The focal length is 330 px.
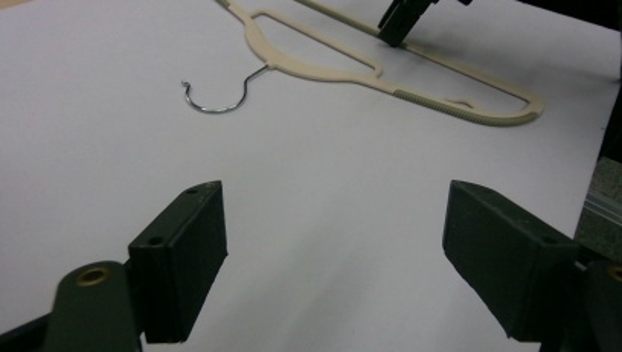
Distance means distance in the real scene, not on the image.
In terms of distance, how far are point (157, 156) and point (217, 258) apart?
153mm

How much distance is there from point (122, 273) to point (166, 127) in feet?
0.634

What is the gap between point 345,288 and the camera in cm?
17.7

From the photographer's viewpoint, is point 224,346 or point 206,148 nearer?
point 224,346

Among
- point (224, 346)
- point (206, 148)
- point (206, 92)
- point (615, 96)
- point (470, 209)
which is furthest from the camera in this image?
point (615, 96)

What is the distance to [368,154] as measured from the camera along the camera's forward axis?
24.0 centimetres

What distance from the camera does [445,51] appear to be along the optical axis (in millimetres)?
342

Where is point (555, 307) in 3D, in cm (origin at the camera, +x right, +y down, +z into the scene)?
(5.1, 2.8, 6.9)

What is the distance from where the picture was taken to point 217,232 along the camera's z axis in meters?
0.092

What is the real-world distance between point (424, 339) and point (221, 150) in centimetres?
16.8

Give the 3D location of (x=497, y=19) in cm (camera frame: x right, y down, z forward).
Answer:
(22.6, -19.0, 39.9)

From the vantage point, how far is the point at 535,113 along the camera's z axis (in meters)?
0.282

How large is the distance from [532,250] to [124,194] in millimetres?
206

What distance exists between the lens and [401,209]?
0.214 metres

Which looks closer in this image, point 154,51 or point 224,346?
point 224,346

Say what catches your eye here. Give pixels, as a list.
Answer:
- hanger [322,67]

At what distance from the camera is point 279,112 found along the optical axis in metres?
0.260

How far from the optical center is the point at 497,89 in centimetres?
30.6
